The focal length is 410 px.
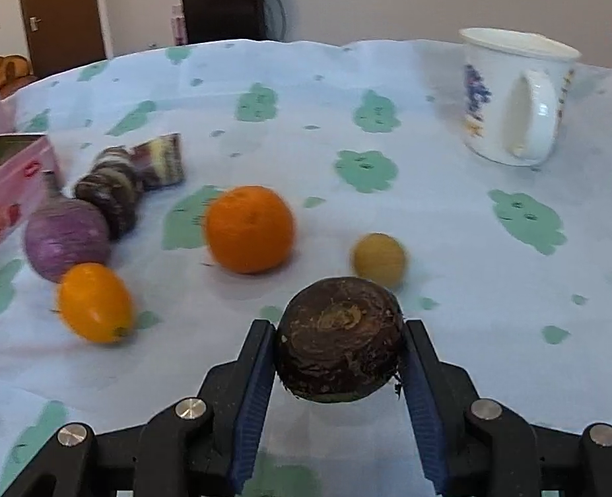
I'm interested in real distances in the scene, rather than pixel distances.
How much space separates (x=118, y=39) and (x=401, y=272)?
13.915 ft

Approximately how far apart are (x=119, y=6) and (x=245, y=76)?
3755mm

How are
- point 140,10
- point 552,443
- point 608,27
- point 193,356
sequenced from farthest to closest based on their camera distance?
point 140,10 → point 608,27 → point 193,356 → point 552,443

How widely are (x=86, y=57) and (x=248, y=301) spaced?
460.5 cm

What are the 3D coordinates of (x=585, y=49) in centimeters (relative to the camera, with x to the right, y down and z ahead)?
(78.8, -55.9, 84.4)

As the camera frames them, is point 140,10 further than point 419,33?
Yes

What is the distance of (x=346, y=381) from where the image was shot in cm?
10.1

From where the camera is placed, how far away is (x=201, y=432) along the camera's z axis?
0.247 feet

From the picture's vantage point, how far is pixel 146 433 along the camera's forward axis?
7.1 cm

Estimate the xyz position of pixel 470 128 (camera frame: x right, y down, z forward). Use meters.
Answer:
(0.132, -0.096, 0.297)

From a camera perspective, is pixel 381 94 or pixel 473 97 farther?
pixel 381 94

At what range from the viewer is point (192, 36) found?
2.063m

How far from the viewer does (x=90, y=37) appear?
3.476 m

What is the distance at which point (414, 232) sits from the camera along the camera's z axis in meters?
0.223

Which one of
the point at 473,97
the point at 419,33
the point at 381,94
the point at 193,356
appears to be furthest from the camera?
the point at 419,33

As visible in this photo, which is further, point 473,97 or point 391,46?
point 391,46

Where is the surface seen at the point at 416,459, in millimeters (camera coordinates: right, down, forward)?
(37, 74, 123)

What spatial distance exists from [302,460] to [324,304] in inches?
2.35

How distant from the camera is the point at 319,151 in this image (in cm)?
31.0

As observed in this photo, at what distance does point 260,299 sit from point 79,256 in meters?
0.100

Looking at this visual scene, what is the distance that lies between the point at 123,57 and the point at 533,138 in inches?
19.00

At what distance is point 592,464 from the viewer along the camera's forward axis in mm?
53

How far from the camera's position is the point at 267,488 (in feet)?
0.393
